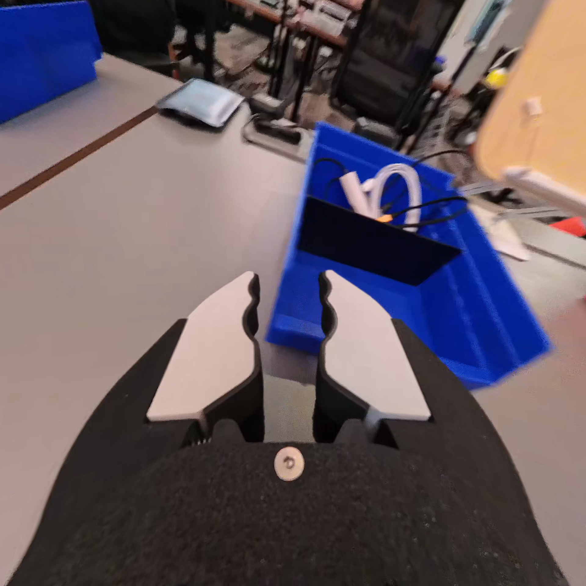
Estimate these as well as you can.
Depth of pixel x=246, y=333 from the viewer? roughly 8.6 cm
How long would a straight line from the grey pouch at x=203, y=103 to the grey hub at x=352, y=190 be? roughly 33.9 cm
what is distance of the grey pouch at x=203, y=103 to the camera roughly 45.6 cm
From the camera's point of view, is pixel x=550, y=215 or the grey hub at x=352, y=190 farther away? pixel x=550, y=215
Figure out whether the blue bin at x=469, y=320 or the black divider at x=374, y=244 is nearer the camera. the blue bin
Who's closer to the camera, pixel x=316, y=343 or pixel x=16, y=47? pixel x=316, y=343
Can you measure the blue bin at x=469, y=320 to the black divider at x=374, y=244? roughly 12.8 cm
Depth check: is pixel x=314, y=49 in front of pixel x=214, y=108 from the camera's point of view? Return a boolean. false
